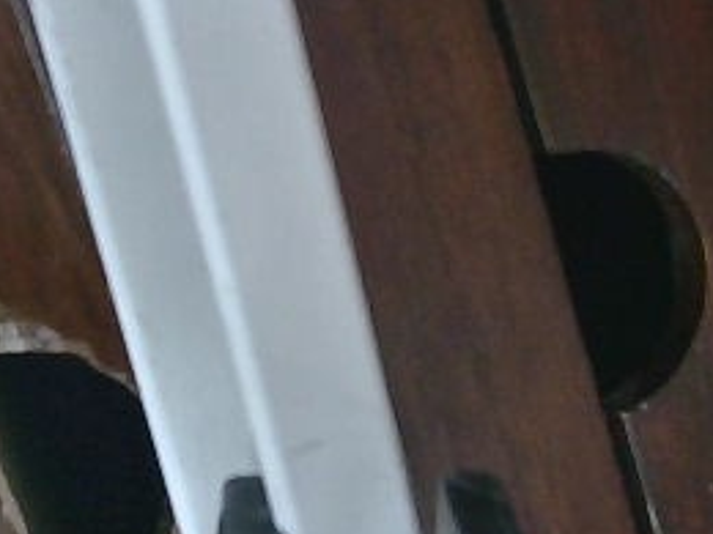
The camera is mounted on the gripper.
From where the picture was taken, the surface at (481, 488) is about 15 centimetres away.
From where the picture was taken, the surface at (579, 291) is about 18 centimetres away.
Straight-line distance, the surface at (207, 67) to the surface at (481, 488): 6 centimetres.
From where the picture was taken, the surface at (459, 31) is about 17 centimetres away.
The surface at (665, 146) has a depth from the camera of 18 centimetres.
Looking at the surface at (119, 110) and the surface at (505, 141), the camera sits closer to the surface at (119, 110).
